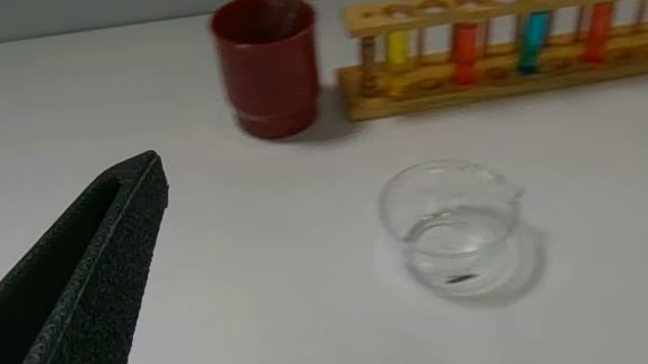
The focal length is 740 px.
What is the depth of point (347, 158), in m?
0.55
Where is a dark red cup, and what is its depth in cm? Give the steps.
Position in the image: (264, 23)
Edge pixels: (221, 68), (315, 64)
Size in the image = √((315 - 221)² + (68 - 64)²) = 94 px
Real size ≈ 6.9 cm
Distance = focal length × real size / size in the image = 740 × 6.9 / 94 = 54.3 cm
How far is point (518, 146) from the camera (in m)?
0.56
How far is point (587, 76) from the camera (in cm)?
61.8
